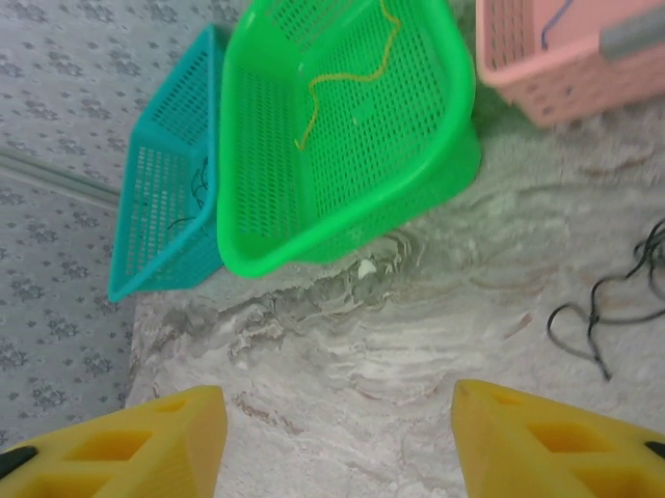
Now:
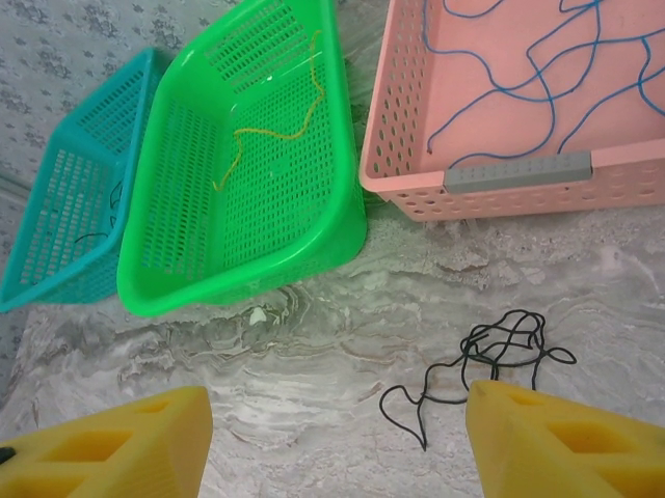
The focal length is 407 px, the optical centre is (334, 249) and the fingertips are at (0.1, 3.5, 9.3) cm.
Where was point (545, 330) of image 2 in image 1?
out of view
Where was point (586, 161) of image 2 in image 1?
out of view
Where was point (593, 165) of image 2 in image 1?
out of view
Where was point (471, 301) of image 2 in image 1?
[637, 201]
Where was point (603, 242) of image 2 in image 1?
out of view
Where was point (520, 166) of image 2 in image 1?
out of view
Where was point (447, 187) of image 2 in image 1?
[604, 49]
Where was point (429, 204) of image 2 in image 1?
[564, 97]
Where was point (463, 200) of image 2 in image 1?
[614, 77]
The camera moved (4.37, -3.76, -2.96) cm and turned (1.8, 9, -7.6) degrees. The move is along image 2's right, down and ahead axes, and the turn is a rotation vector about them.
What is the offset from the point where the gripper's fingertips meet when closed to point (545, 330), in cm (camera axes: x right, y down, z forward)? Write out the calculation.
Match in image 1: out of view, so can't triangulate
Estimated depth ≈ 26.6 cm
Right of the camera ≈ 14.0 cm
Down from the camera ≈ 5.4 cm
From the fingertips = (right, down, depth) − fingertips = (14.0, 5.4, 26.6) − (0.1, 3.5, 9.3) = (13.9, 1.9, 17.3) cm
Between the fingers? no
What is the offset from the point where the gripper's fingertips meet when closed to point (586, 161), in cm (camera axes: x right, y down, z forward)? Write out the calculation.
Match in image 1: out of view, so can't triangulate
Estimated depth ≈ 21.1 cm
Right of the camera ≈ 13.3 cm
Down from the camera ≈ -4.6 cm
From the fingertips = (right, down, depth) − fingertips = (13.3, -4.6, 21.1) − (0.1, 3.5, 9.3) = (13.2, -8.1, 11.8) cm
Between the fingers? no
